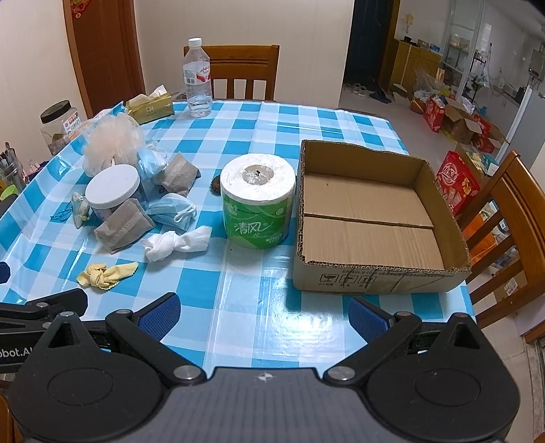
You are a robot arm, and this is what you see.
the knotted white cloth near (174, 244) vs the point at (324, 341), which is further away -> the knotted white cloth near (174, 244)
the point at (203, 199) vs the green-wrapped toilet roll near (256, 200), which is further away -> the point at (203, 199)
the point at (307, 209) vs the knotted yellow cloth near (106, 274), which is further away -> the point at (307, 209)
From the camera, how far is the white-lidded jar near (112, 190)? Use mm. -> 351 mm
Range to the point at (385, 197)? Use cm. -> 45.6 cm
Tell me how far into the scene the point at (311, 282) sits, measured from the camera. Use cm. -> 31.2 cm
